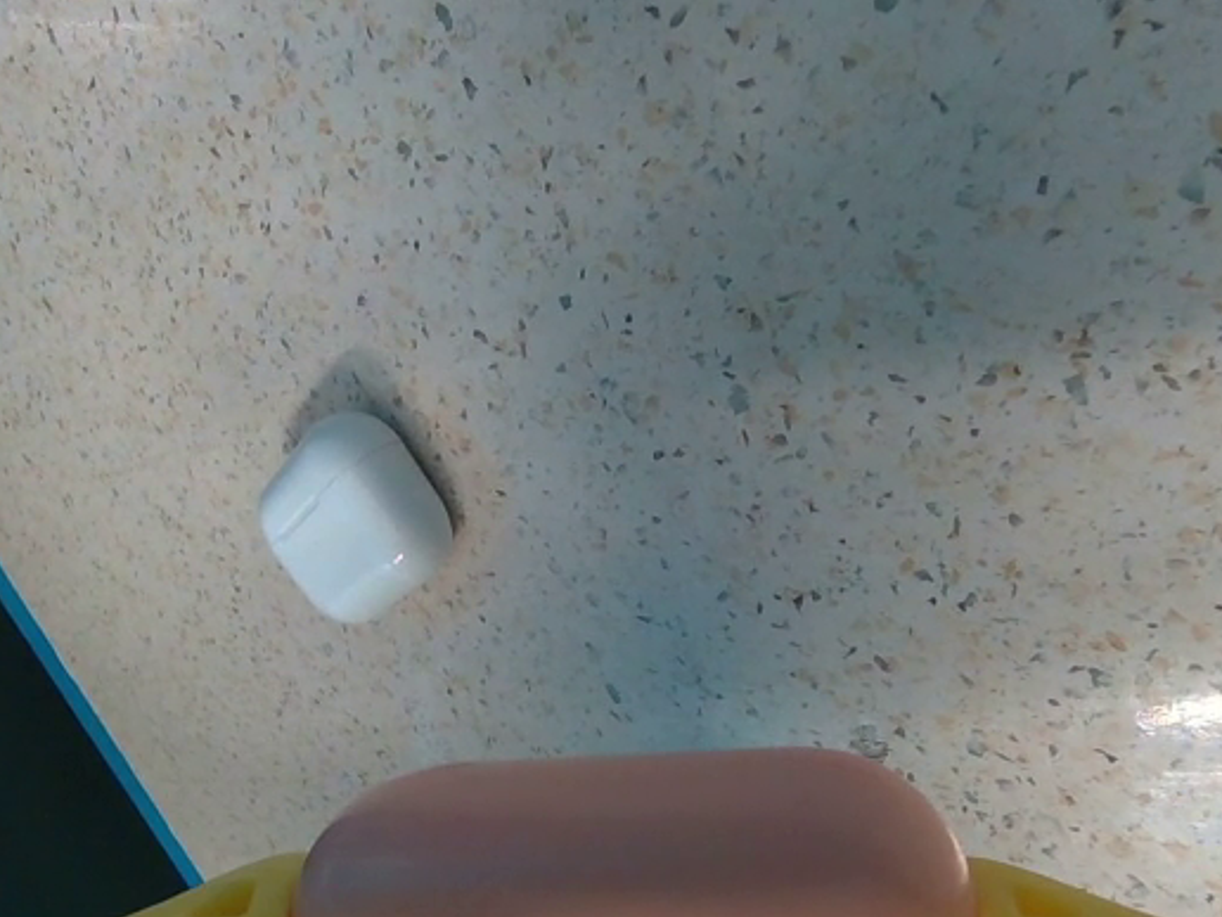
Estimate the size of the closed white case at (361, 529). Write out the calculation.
Actual size ~ 4.2 cm
Endpoints: (299, 447), (409, 592)
Size in the image = sqrt((409 - 299)**2 + (592 - 447)**2) = 182 px
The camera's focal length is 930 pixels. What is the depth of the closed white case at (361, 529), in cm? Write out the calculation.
Depth = focal length * actual size / size in the image = 930 * 4.2 / 182 = 21.5 cm
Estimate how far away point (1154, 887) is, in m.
0.157
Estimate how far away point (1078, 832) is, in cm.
16.1
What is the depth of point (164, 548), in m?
0.336
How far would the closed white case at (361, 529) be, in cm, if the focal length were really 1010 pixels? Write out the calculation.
Depth = focal length * actual size / size in the image = 1010 * 4.2 / 182 = 23.3 cm
